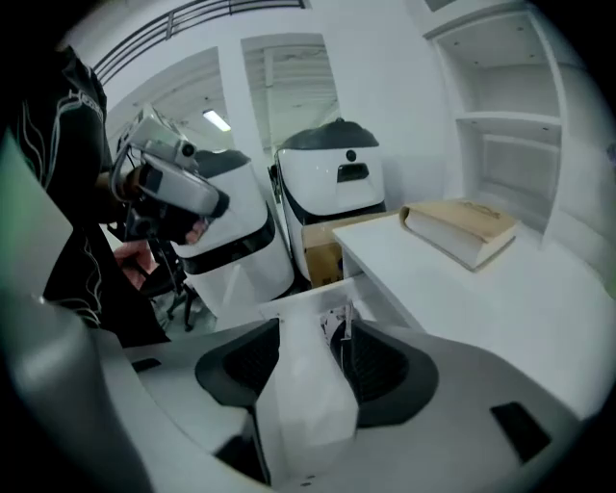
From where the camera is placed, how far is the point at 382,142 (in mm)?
796

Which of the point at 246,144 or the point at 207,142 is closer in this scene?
the point at 246,144

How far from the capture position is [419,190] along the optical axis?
0.668m

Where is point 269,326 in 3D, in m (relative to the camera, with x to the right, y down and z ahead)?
(-0.028, 0.054, 0.090)

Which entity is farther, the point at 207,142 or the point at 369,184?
the point at 207,142

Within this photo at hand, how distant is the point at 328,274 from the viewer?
0.525m

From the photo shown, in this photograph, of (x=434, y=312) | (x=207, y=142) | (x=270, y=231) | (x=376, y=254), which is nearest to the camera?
(x=434, y=312)

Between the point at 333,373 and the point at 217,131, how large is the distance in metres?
4.133

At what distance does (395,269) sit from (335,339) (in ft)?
0.588

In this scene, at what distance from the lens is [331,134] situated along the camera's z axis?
55.4 centimetres

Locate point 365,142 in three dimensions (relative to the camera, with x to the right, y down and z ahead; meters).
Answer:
(0.271, -0.513, 0.593)

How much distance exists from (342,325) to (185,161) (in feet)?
1.166

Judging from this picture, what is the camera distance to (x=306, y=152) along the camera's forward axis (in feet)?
1.899

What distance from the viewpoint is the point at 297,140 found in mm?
600

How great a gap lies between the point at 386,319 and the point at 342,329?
0.459 ft

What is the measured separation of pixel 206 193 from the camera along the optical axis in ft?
0.286

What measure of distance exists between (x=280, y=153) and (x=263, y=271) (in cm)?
64.2

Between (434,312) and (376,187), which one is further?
(376,187)

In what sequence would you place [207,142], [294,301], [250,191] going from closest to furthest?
[294,301]
[250,191]
[207,142]

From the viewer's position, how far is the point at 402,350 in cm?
5.5

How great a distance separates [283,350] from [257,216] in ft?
1.899

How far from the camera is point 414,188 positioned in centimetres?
69.7

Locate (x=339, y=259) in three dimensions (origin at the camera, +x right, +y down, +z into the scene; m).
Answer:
(0.100, 0.043, 0.487)
